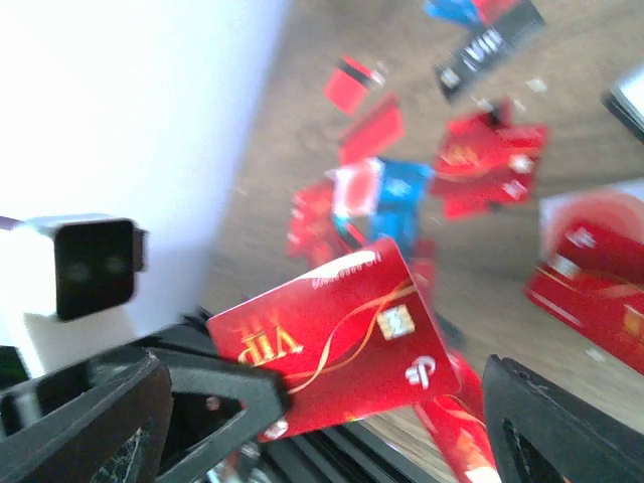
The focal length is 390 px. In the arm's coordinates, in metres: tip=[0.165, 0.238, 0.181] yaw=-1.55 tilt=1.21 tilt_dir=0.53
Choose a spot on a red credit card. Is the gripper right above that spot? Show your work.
Red credit card: pixel (349, 336)
Where the gripper would land: (612, 423)
Offset right in the picture ≈ -0.024 m
Offset up in the picture ≈ 0.021 m
Picture right, in the arm's axes = (cos(yaw), sin(yaw)) = (cos(-1.55), sin(-1.55)) = (0.021, -1.000)
Picture up, in the arm's axes = (-sin(yaw), cos(yaw)) = (1.000, 0.021)
Move = offset right * picture right + offset up * picture up = -0.024 * (0.021, -1.000) + 0.021 * (1.000, 0.021) = (0.020, 0.024) m
New position = tip + move = (0.165, 0.238) + (0.020, 0.024) = (0.185, 0.262) m
Length of the move = sqrt(0.020^2 + 0.024^2) = 0.031 m
Lined up (within 0.02 m)? 0.031 >= 0.02, so no
